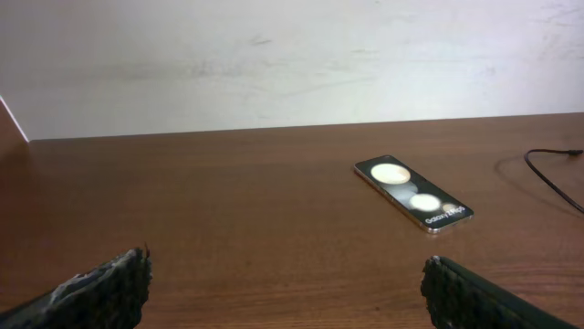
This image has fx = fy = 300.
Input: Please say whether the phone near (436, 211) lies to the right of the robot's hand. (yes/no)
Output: yes
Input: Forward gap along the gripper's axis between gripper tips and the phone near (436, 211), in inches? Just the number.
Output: 9.1
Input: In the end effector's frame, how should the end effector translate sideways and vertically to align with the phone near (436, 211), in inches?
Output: right 6.9 / down 5.5
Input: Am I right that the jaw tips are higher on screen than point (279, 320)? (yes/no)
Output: yes
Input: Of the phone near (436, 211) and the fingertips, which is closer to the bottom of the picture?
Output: the fingertips
